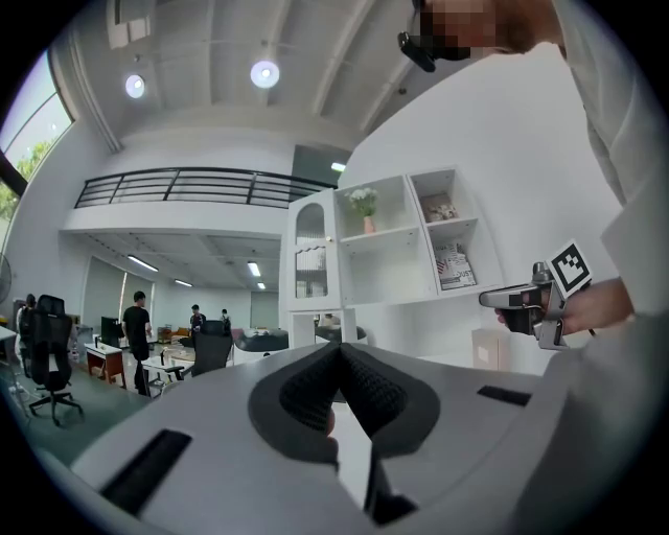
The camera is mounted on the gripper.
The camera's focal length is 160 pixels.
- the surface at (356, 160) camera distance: 2.11 meters
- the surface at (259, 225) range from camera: 2.13 meters
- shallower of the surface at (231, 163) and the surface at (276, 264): the surface at (231, 163)
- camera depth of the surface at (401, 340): 1.23 meters
